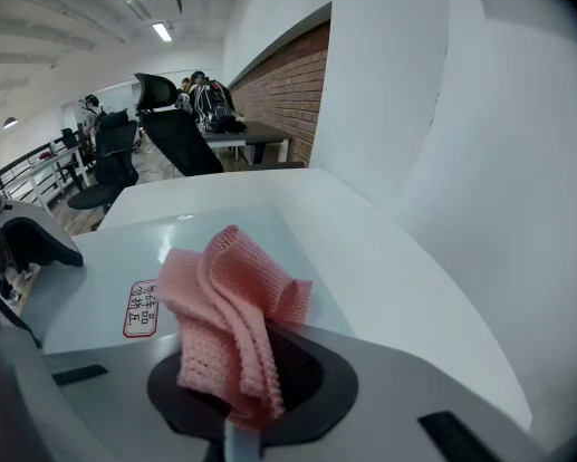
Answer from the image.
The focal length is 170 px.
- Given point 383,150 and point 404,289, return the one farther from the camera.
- point 383,150
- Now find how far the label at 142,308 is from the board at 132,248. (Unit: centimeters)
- around 8.1 cm
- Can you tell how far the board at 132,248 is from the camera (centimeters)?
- around 13.5 cm
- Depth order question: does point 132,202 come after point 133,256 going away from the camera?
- yes
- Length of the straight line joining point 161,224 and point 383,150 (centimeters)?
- around 45.8 cm
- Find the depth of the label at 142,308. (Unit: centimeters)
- around 9.4 cm
